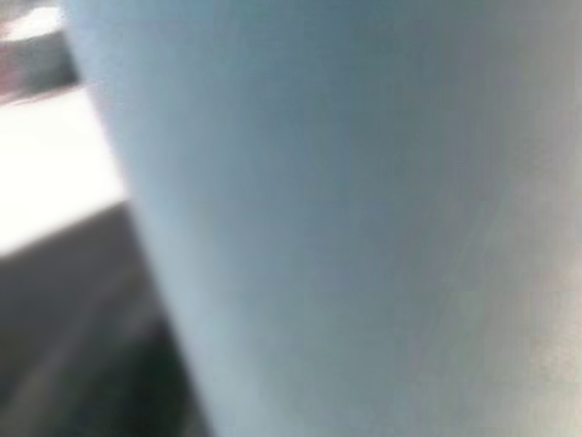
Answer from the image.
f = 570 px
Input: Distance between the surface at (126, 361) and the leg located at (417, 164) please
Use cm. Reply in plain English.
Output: I'd say 4.0 centimetres.
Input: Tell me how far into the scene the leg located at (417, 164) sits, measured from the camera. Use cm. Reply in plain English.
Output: Approximately 5.0 centimetres.
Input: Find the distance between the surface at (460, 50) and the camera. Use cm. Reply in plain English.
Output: Roughly 4.5 centimetres from the viewpoint.
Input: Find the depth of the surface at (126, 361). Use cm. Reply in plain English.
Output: 6.7 centimetres or so.
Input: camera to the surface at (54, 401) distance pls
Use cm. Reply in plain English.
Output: 6.3 centimetres.
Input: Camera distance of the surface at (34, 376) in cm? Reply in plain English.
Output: That's 6.7 centimetres.
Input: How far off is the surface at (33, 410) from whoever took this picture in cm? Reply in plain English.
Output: Depth: 6.3 centimetres.
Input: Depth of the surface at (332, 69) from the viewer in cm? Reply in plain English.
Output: Looks like 4.7 centimetres.
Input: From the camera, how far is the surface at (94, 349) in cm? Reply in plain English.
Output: It's about 6.7 centimetres away.
